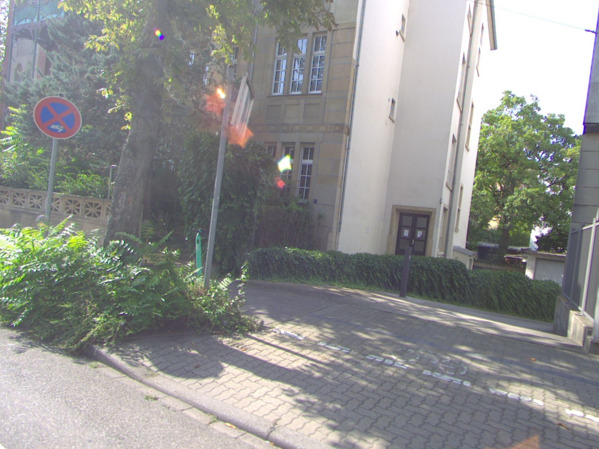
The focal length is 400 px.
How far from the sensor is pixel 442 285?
530 inches

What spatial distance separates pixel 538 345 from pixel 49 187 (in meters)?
14.2

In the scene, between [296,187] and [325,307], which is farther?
[296,187]

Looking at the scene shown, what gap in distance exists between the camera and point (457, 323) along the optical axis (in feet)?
22.6

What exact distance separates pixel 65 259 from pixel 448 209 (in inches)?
732

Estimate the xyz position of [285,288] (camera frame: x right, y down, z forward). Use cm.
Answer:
(-31, 132, 854)

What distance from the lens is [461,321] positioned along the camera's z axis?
708cm

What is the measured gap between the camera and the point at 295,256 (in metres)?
10.2

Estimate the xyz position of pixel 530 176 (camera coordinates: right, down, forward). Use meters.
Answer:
(15.55, -3.13, 25.92)

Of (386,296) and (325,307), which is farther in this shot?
(386,296)

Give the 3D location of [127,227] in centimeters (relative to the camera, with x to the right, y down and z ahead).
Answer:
(-235, 4, 561)

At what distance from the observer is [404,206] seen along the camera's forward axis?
19.1 metres

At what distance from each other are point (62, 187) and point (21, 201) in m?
2.54

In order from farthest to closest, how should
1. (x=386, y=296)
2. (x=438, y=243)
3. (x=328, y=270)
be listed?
(x=438, y=243)
(x=328, y=270)
(x=386, y=296)

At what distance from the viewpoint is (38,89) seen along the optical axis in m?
8.68

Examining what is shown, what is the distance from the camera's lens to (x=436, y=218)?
18.3 metres

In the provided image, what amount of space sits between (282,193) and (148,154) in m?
8.96

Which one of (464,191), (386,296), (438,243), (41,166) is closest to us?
(386,296)

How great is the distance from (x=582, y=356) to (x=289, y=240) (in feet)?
31.9

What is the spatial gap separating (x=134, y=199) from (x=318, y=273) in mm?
5825

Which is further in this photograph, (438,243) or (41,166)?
(438,243)

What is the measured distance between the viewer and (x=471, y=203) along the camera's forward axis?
2701 centimetres

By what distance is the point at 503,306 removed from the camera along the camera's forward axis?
15.4m
